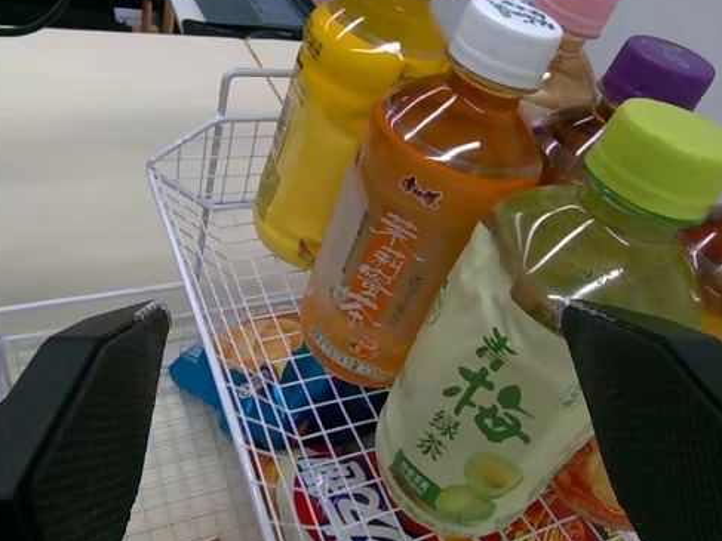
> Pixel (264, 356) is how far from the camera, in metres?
0.344
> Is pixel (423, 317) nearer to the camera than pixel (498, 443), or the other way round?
pixel (498, 443)
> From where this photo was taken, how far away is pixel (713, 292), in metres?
0.179
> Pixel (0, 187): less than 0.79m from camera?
Yes.
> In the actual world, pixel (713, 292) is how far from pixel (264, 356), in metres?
0.236
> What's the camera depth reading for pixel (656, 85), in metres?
0.205
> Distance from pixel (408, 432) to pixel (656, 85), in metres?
0.151
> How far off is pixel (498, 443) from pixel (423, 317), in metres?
0.063
